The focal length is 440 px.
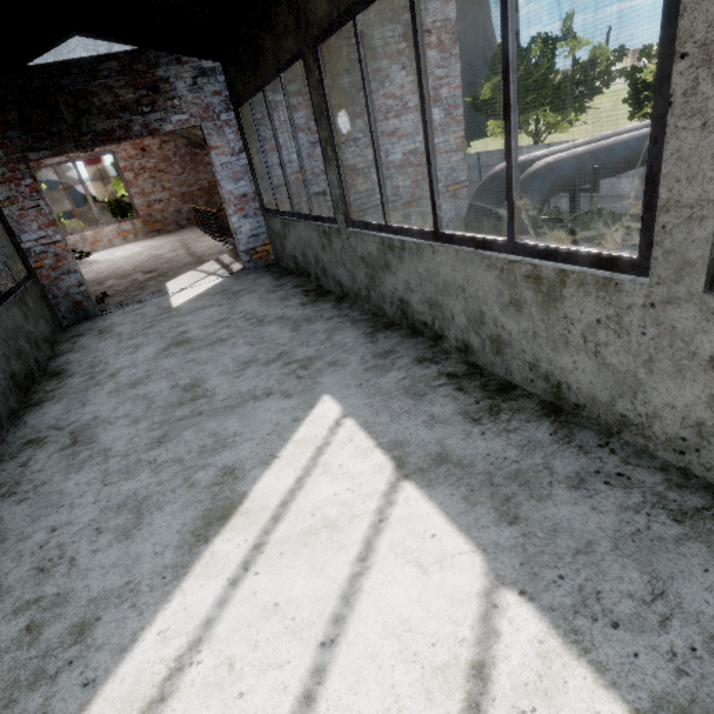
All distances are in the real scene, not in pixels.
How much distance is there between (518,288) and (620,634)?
1.68 metres

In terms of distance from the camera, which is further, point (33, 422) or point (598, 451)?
point (33, 422)

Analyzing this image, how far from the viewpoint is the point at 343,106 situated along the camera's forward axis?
730cm

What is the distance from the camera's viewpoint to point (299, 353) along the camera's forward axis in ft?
12.8

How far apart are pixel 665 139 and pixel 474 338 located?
62.9 inches

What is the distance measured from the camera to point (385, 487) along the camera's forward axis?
2.21 metres

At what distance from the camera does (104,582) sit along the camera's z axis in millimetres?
1976

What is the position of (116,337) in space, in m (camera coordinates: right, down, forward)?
(-3.07, -0.25, 5.49)

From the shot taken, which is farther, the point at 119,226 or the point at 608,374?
the point at 119,226

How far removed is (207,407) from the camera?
334 cm

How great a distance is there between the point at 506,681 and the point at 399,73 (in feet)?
27.5

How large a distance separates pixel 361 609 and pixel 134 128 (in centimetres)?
689

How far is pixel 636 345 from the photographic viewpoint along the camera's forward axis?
200 cm

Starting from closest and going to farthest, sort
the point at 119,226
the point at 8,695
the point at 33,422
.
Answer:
the point at 8,695, the point at 33,422, the point at 119,226

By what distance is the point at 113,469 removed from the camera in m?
2.81

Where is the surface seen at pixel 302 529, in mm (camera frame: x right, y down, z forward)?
(-260, 822, 2054)

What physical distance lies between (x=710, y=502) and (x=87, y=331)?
6.73m

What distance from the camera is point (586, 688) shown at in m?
1.31

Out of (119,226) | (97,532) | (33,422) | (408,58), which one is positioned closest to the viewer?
(97,532)

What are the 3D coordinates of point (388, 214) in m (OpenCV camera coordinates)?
(0.25, -1.16, 3.65)

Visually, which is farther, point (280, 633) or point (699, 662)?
point (280, 633)

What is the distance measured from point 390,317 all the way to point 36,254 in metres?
5.33

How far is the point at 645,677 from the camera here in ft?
4.30
